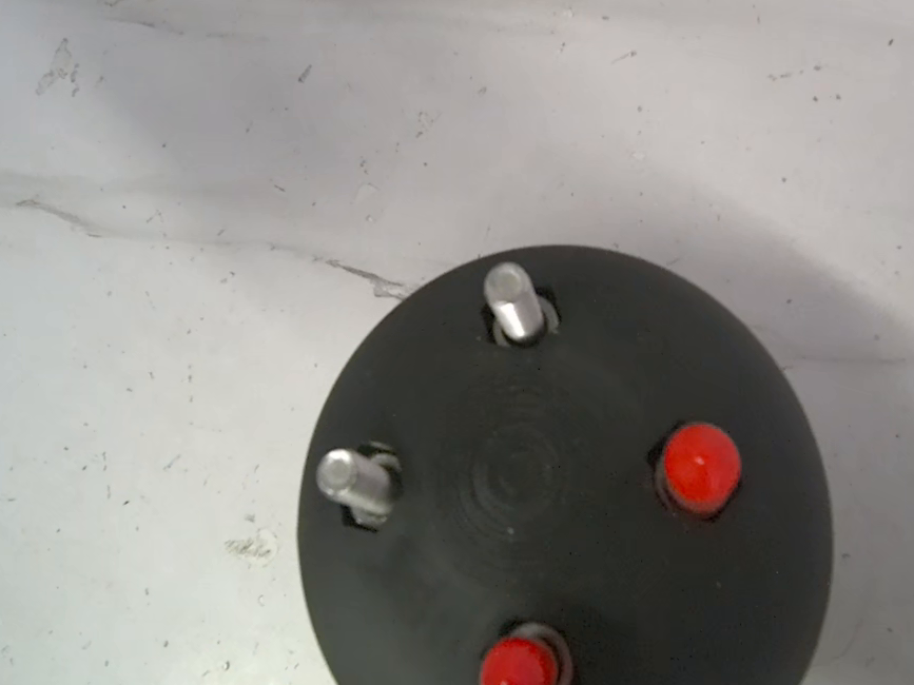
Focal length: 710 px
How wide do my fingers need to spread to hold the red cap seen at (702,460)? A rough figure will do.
12 mm
